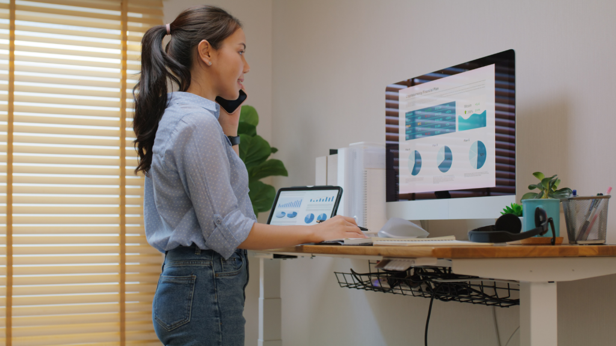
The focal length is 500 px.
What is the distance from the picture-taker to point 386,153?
167 cm

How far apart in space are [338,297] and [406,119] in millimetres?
1097

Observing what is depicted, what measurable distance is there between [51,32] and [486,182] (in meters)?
2.67

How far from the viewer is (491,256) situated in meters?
0.81

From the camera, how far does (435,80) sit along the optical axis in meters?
1.45

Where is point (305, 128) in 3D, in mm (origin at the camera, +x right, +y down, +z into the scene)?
(-15, -249, 2791)

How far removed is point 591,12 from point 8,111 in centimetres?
286

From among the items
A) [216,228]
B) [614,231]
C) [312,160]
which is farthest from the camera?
[312,160]

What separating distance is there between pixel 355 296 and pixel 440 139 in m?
1.03

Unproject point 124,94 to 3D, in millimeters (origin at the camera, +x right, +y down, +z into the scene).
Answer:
(-1101, -470, 2969)

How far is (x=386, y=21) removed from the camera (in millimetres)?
2084

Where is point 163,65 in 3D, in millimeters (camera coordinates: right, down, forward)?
(-300, -225, 1032)

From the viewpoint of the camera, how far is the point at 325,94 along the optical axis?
2561 mm

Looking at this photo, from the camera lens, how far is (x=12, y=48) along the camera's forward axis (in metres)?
2.81

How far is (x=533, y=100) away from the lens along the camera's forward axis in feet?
4.58

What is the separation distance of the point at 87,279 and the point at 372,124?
6.13 feet

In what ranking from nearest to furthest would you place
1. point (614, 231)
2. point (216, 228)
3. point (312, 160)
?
point (216, 228) → point (614, 231) → point (312, 160)

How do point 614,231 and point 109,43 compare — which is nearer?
point 614,231

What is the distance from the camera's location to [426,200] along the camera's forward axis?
4.75ft

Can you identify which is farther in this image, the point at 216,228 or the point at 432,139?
the point at 432,139

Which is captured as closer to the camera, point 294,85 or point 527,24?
point 527,24

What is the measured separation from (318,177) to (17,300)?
1928 mm

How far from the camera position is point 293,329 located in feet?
9.12
